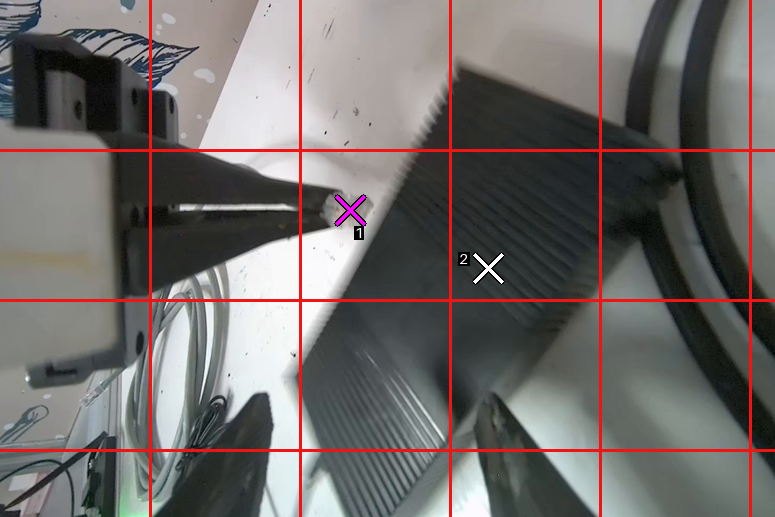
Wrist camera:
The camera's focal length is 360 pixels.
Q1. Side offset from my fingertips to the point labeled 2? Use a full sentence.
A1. The left-right offset of the point labeled 2 with respect to the end effector is 3 cm to the right.

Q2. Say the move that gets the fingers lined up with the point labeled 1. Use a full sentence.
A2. For a straight-on approach to the point labeled 1, shift the end effector 1 cm to the left and 2 cm up.

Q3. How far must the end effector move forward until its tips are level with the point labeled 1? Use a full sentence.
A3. To be level with the point labeled 1, the gripper must still advance 6 cm.

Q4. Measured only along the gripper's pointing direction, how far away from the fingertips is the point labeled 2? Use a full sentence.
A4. Projected onto the approach axis, the distance from the fingertips to the point labeled 2 comes to 2 cm.

